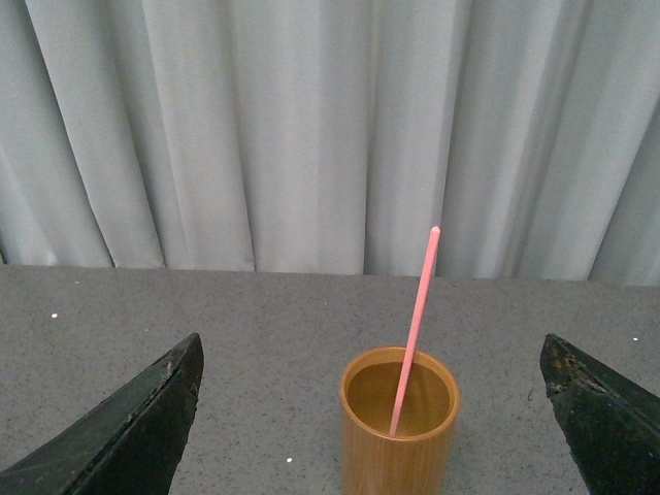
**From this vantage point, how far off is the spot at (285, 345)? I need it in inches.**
approximately 19.7 in

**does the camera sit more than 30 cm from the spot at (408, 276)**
yep

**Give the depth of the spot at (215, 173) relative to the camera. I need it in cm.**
approximately 55.6 cm

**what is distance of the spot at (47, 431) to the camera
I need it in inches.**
approximately 15.7 in

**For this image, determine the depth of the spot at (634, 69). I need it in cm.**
approximately 49.2 cm

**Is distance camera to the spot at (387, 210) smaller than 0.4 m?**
nope

